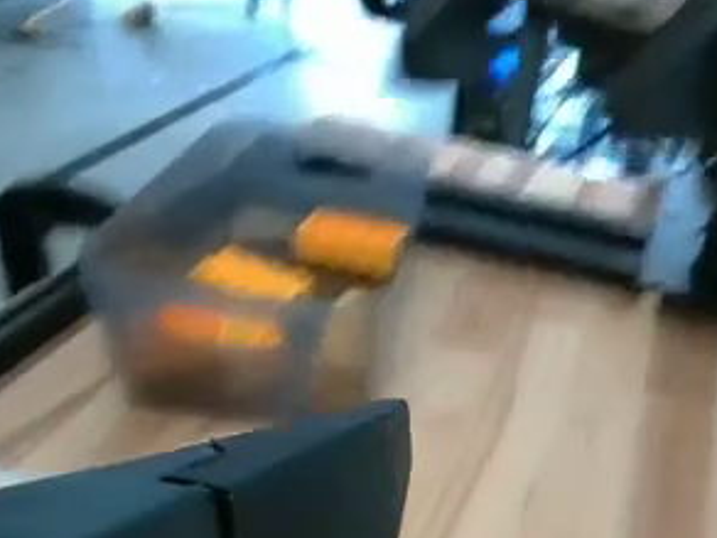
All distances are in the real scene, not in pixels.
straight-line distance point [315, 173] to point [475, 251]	0.12 metres
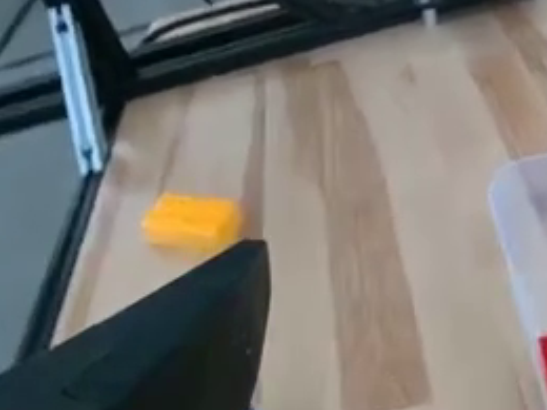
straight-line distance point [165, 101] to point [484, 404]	0.44 metres
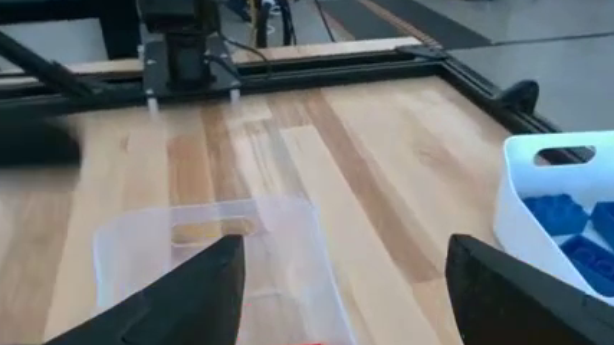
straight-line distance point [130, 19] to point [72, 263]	0.73 metres
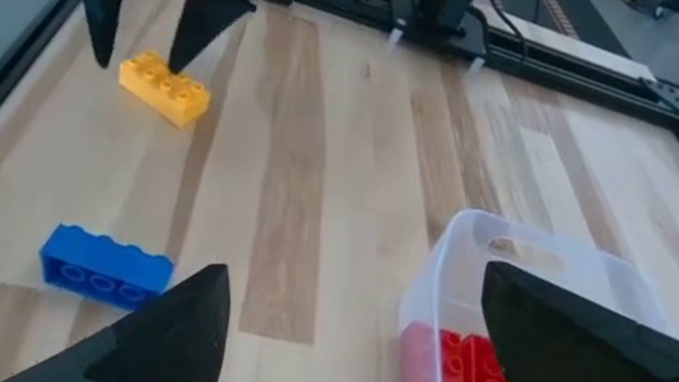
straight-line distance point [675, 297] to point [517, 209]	0.16 metres
